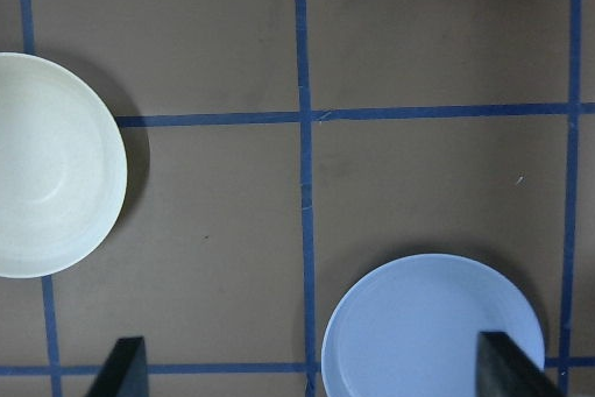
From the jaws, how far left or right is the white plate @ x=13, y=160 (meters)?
left: 0.246 m
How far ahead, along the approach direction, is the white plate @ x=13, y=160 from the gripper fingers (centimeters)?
~33.6 cm
